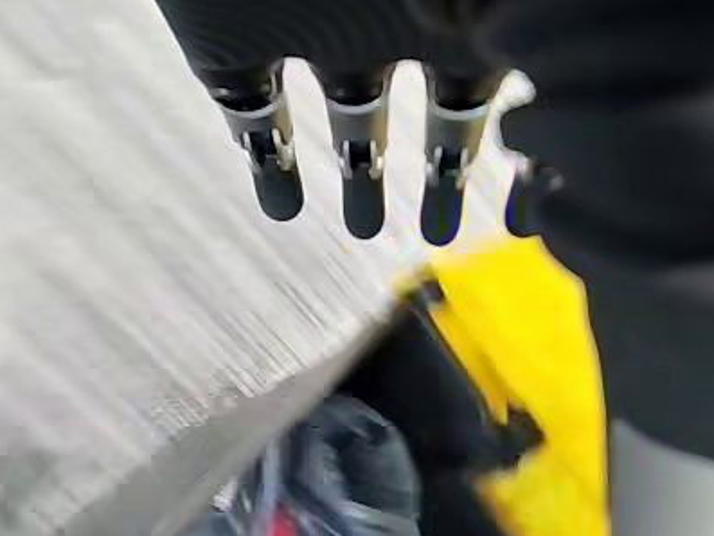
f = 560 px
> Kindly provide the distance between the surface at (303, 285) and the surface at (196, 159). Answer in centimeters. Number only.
18.3
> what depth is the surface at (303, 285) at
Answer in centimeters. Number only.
71.1
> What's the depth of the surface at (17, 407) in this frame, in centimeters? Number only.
51.9
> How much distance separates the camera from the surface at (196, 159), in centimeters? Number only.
69.4
